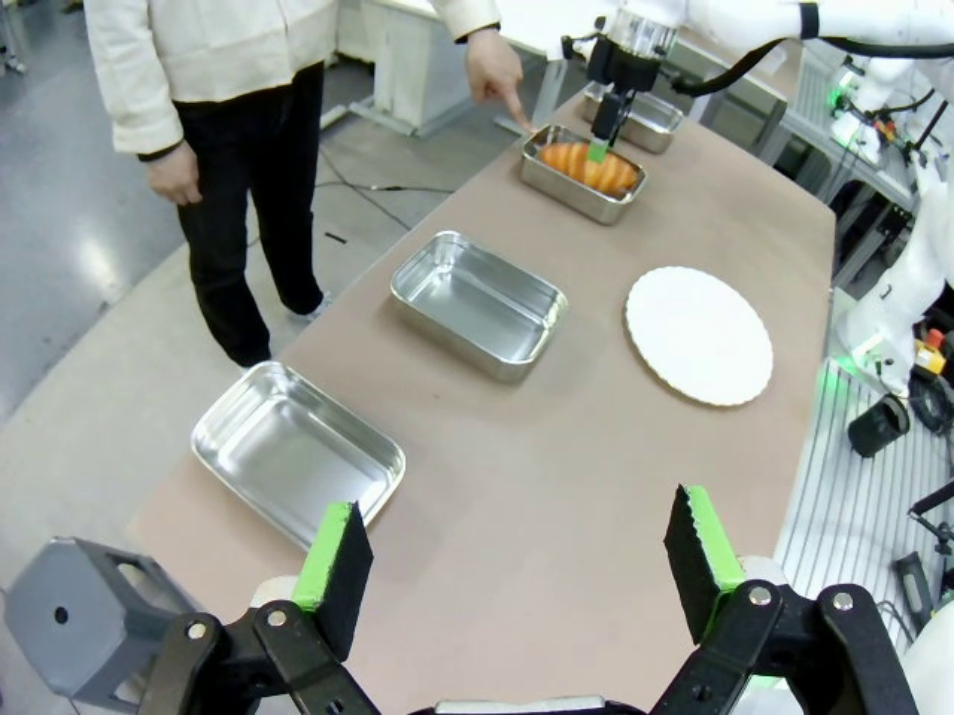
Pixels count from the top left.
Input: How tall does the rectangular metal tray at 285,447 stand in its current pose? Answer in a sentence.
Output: As it sits, the rectangular metal tray at 285,447 is 4.2 centimetres tall.
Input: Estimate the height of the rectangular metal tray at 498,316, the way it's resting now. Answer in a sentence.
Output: As it sits, the rectangular metal tray at 498,316 is 5.4 centimetres tall.
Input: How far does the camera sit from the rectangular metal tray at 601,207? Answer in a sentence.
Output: The camera sees the rectangular metal tray at 601,207 at a depth of 74.8 centimetres.
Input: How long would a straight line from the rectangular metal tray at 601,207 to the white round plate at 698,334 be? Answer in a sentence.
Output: From the rectangular metal tray at 601,207 to the white round plate at 698,334 it is 22.9 centimetres.
